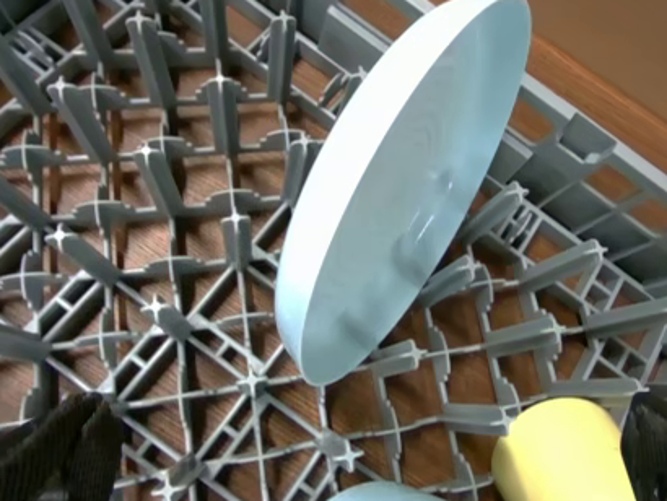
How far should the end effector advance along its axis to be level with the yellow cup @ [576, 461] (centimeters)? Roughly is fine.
Roughly 10 cm.
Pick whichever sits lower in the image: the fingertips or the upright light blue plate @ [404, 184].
The fingertips are lower in the image.
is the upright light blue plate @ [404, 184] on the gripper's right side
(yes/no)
Yes.
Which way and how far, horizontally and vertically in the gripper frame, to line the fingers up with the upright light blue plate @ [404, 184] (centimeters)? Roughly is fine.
It's 2 cm to the right and 3 cm down in the gripper's frame.
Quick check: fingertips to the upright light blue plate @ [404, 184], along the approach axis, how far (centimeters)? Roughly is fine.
About 19 cm, forward only.
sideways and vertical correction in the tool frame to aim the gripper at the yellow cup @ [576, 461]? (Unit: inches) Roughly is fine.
Aligning the claw with the yellow cup @ [576, 461] in the gripper's frame takes 4 in to the right and 5 in down.
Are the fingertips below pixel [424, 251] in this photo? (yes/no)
Yes.
